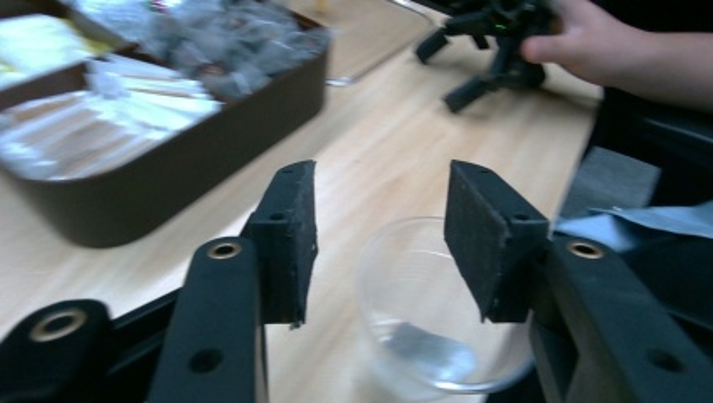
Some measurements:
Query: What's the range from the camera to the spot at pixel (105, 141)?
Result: 219 mm.
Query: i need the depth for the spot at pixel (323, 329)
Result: 214 mm.
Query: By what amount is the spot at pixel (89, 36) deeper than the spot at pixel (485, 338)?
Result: 107 mm.
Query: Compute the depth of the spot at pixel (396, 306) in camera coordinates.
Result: 228 mm.
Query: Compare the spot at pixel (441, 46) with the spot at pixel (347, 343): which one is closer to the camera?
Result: The spot at pixel (347, 343).
